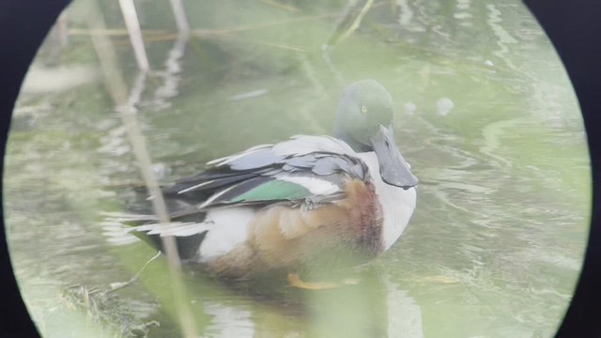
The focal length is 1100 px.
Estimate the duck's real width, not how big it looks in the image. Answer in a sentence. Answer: Edge to edge, the duck spans 15.4 centimeters.
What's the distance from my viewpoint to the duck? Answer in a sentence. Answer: The estimated depth of the duck from the camera is 115.5 centimeters.
